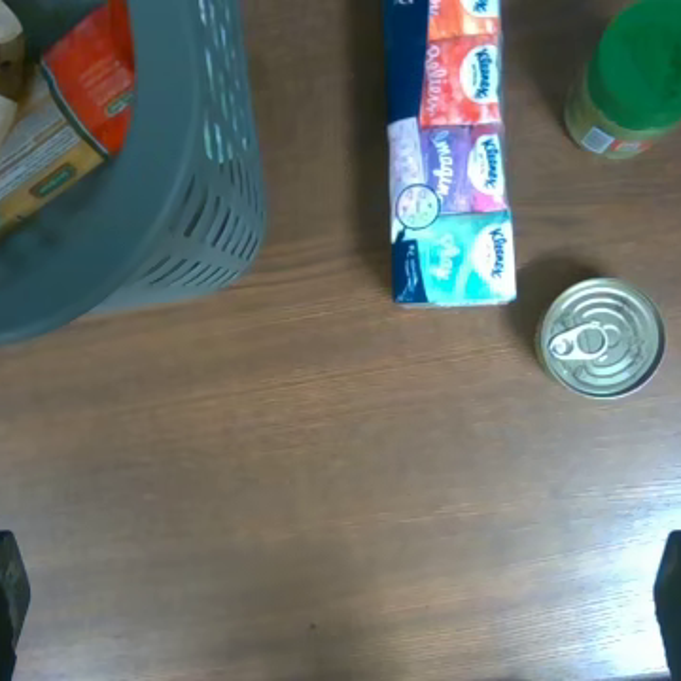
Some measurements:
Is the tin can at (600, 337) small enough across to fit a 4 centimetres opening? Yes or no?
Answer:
no
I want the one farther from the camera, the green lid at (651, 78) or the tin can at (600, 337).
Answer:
the tin can
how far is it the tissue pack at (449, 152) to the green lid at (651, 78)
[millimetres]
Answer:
~115 millimetres
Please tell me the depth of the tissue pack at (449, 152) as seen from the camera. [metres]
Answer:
~0.370 metres
